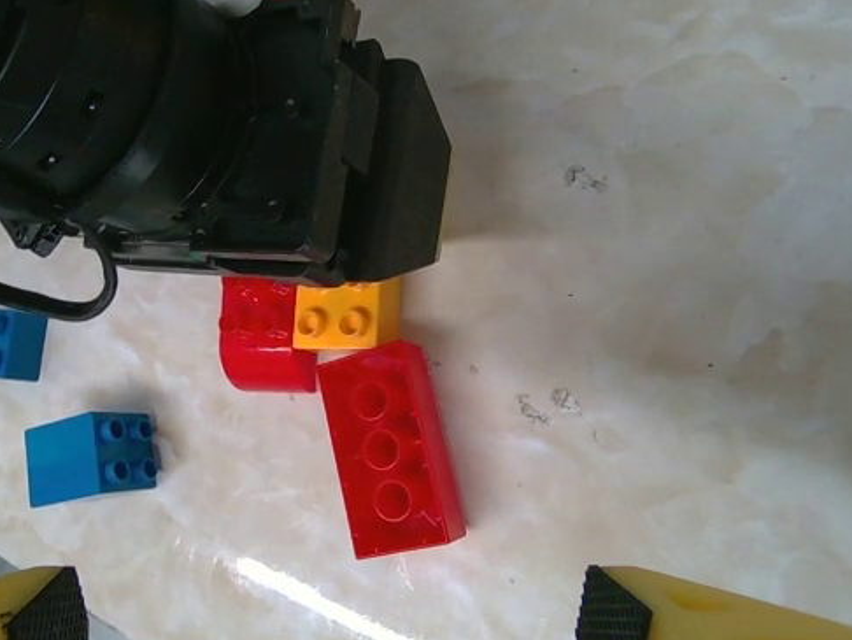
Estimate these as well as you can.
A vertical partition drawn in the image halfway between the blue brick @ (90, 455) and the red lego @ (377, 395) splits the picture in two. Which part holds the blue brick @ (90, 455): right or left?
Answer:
left
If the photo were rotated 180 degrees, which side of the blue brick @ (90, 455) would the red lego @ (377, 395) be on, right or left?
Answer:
left
